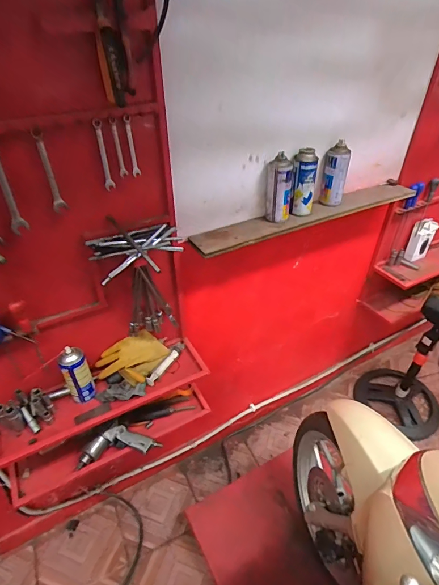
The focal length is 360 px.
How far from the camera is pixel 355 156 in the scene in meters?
1.09

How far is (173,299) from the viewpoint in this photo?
1.01 meters

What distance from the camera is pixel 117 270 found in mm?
770

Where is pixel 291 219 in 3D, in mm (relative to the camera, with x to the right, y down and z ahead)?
(200, -205, 1015)

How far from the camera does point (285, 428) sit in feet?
5.37

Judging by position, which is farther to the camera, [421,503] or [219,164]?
[219,164]

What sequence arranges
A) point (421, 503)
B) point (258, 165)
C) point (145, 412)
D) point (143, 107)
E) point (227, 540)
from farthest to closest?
1. point (227, 540)
2. point (145, 412)
3. point (258, 165)
4. point (143, 107)
5. point (421, 503)

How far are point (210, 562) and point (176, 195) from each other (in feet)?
4.14

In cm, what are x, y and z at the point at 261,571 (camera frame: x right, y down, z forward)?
(14.3, 95.4, 123.2)

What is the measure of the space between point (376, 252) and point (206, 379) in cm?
81.8

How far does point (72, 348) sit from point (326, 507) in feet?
2.75

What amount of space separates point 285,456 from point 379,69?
4.312 ft

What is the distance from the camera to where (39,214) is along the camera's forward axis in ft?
2.33

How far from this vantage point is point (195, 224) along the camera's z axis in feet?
3.03

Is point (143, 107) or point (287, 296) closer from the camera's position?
point (143, 107)

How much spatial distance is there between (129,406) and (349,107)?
1.00 metres

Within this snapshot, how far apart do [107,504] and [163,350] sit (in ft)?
2.69

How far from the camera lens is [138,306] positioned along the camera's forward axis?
0.93 meters

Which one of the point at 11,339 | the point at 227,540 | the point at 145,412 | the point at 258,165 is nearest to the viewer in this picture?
the point at 11,339

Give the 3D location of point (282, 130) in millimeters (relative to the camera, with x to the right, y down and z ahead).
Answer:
(160, -410, 923)

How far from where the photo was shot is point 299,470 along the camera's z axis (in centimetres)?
125.5

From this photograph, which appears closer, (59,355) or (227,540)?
(59,355)

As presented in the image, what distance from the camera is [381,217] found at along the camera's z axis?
4.313 feet
